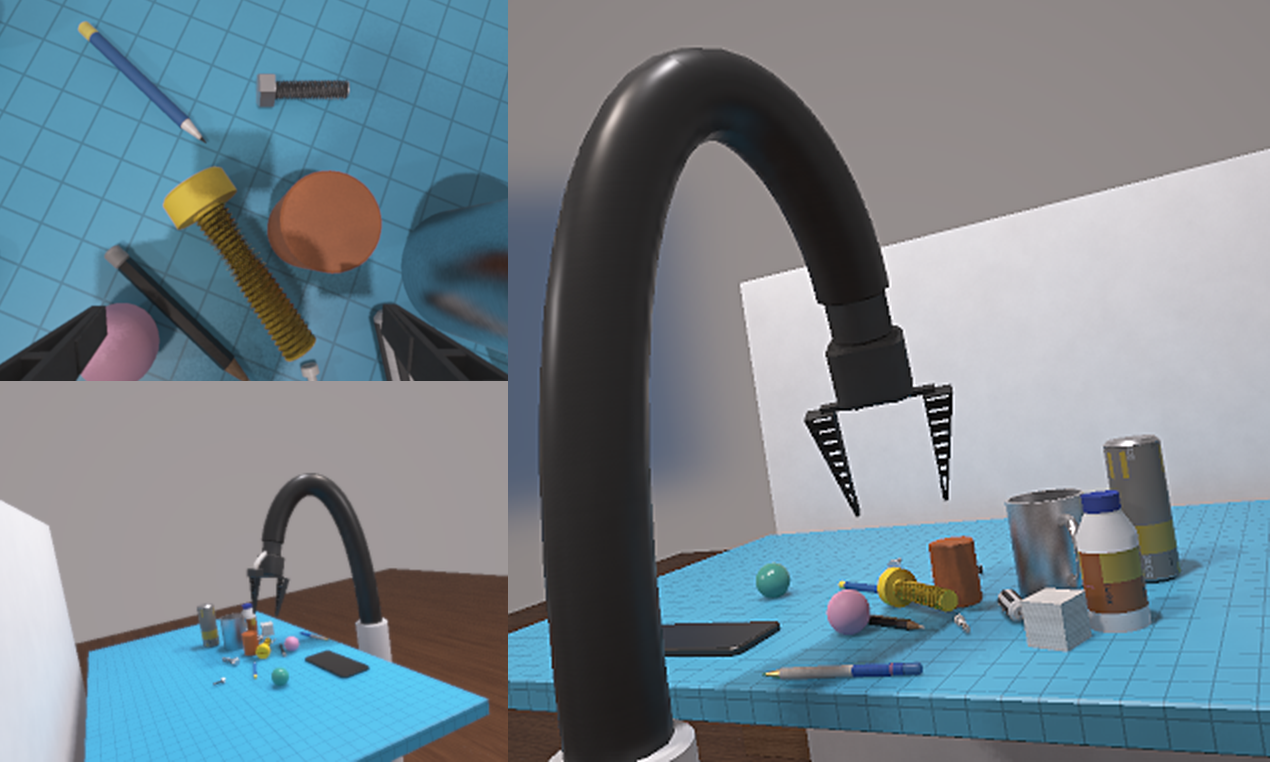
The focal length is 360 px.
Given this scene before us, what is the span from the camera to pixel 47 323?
19.8 cm

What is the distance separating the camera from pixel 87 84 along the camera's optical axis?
0.223m

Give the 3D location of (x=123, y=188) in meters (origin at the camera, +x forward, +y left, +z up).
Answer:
(0.213, 0.078, 0.001)

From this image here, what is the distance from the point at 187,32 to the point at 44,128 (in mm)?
107

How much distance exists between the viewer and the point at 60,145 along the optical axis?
0.707ft

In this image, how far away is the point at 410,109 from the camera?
23.3 cm

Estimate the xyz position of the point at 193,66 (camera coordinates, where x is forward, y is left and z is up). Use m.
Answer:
(0.229, 0.039, 0.079)

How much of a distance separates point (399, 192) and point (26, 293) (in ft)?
0.738

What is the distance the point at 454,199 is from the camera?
0.738ft

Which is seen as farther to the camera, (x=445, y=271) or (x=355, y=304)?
(x=355, y=304)

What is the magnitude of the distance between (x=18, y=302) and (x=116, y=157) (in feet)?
0.316

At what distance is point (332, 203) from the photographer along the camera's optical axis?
6.23 inches

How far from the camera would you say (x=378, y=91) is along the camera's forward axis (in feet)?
0.769

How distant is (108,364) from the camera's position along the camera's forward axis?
160 millimetres

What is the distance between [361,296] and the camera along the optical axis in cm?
21.1

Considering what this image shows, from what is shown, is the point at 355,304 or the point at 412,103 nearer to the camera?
the point at 355,304

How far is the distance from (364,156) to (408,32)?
93 mm

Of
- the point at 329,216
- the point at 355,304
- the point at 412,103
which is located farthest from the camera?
the point at 412,103

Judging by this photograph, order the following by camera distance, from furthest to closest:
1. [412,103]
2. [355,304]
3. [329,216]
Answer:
[412,103] > [355,304] > [329,216]

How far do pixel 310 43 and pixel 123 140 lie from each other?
13.5 centimetres

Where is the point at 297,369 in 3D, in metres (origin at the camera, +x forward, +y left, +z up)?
(0.202, -0.024, -0.100)

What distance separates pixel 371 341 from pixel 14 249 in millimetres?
210

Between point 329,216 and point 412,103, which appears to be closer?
point 329,216
